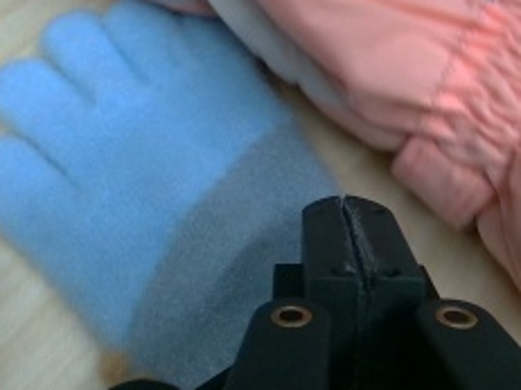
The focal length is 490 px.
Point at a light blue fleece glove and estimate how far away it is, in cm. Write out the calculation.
Pixel: (149, 179)
Opposite edges: (48, 278), (262, 77)
Size in pixels = √((262 - 48)² + (278 - 77)²) = 294 px
Physical size ≈ 8.0 cm
Distance = focal length · physical size / size in pixels = 490 · 8.0 / 294 = 13.3 cm
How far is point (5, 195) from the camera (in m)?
0.124
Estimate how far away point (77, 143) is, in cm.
13.2
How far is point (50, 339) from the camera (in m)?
0.111
